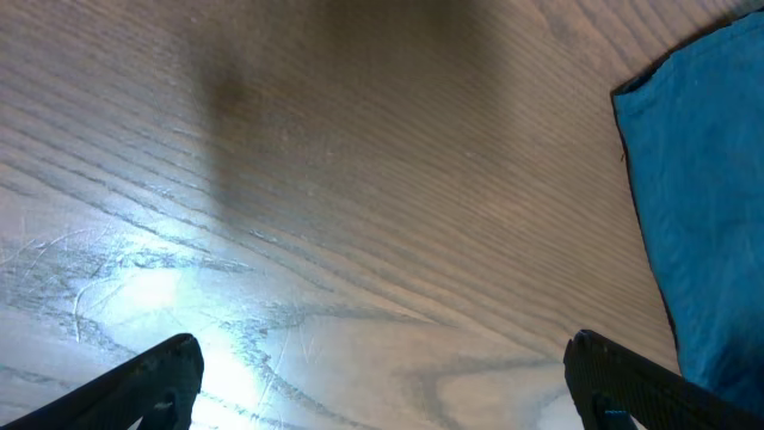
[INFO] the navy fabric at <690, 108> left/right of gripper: right
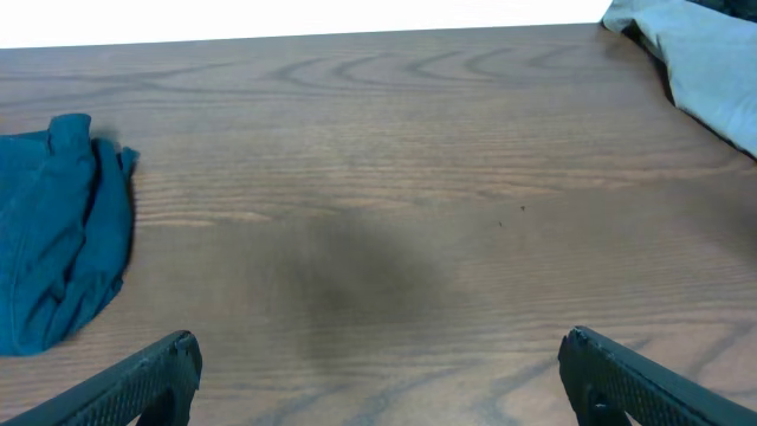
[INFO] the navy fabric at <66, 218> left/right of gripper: left
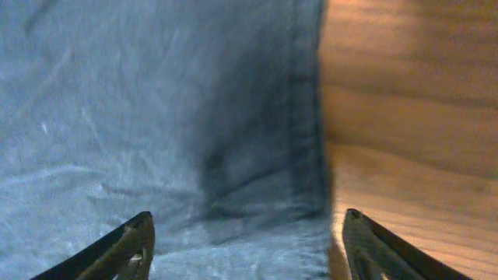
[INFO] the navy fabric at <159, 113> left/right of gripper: left
